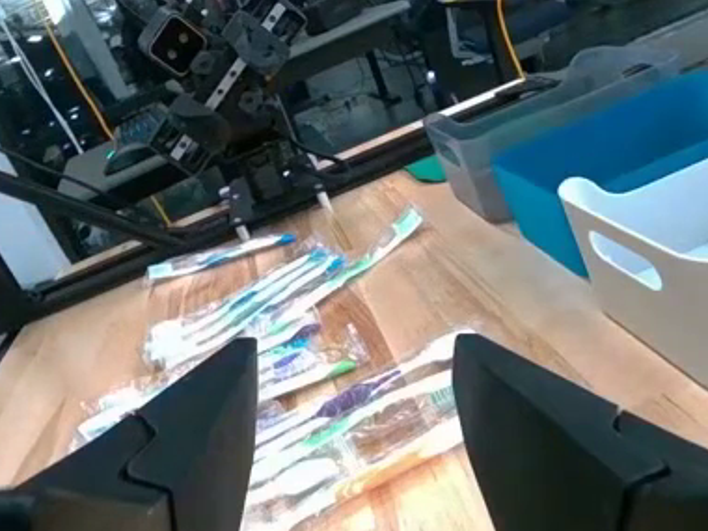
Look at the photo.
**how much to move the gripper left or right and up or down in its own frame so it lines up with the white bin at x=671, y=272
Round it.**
Move 15 centimeters to the right and 5 centimeters down.

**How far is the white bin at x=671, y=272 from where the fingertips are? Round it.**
Around 22 centimeters, I'd say.

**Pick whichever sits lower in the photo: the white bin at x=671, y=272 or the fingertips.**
The fingertips are lower in the photo.

